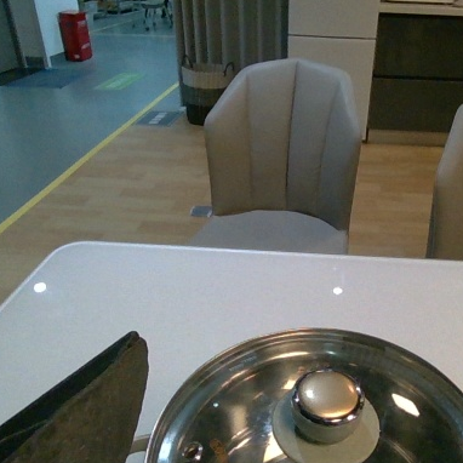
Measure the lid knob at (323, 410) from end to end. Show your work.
Actual size ~ 4.6 cm
Opposite edges: (314, 440), (337, 371)
Size in pixels = sqrt((337 - 314)**2 + (440 - 371)**2) = 73 px
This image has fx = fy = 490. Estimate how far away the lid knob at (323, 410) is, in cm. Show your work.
Distance from the camera = focal length * actual size / size in pixels = 490 * 4.6 / 73 = 30.9 cm
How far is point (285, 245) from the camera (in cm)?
143.1
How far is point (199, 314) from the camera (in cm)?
69.4
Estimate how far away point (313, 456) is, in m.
0.29
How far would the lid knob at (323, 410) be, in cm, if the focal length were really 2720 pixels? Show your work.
Distance from the camera = focal length * actual size / size in pixels = 2720 * 4.6 / 73 = 171.4 cm
